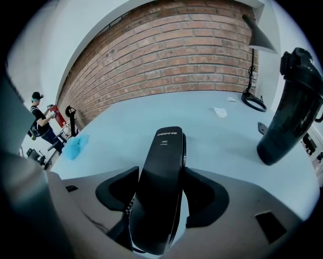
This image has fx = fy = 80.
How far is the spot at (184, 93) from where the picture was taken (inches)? 18.5 inches, roughly.
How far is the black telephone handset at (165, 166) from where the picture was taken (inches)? 4.0 inches, roughly.
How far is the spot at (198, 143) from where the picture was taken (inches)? 6.8 inches, roughly.
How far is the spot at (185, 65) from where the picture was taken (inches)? 15.4 inches, roughly.
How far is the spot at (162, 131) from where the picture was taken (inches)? 5.1 inches, roughly.
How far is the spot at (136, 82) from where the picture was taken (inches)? 21.1 inches, roughly.
